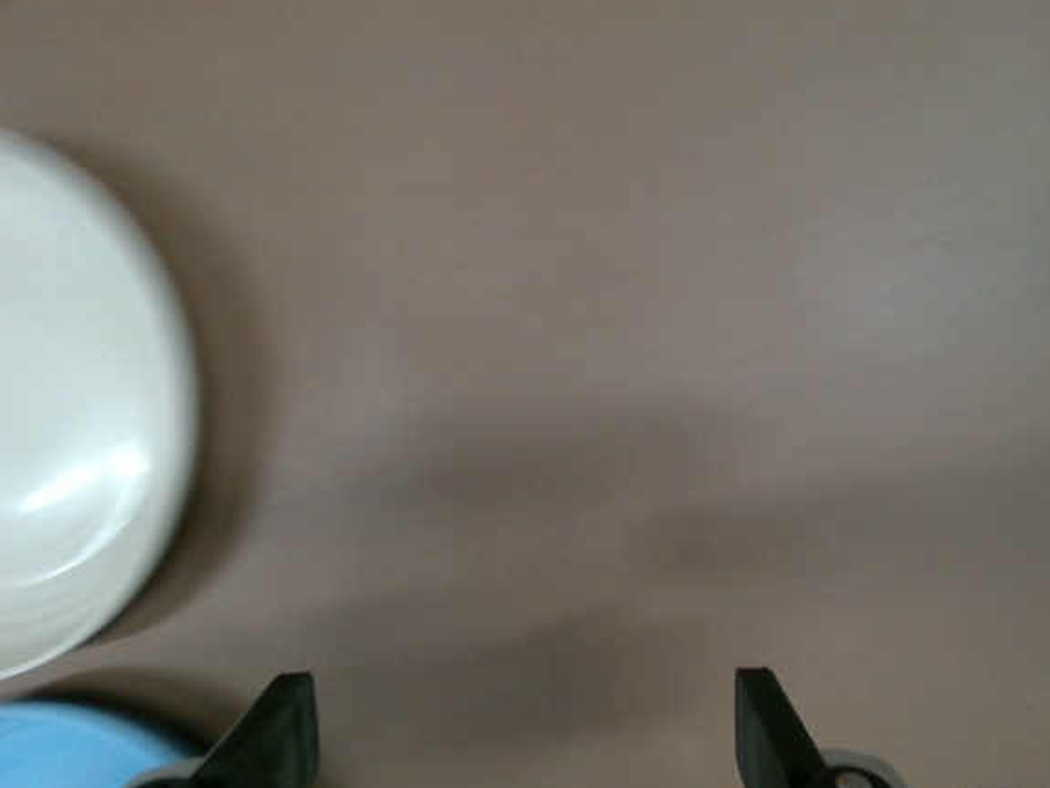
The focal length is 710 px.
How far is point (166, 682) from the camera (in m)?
0.273
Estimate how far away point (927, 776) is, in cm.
23.3
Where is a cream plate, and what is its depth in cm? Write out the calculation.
Pixel: (87, 351)
Edge pixels: (89, 179), (89, 636)
Size in pixels = 636 - 179 = 457 px
Real size: about 17.0 cm
Distance = focal length * real size / size in pixels = 710 * 17.0 / 457 = 26.4 cm
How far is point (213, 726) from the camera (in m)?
0.271
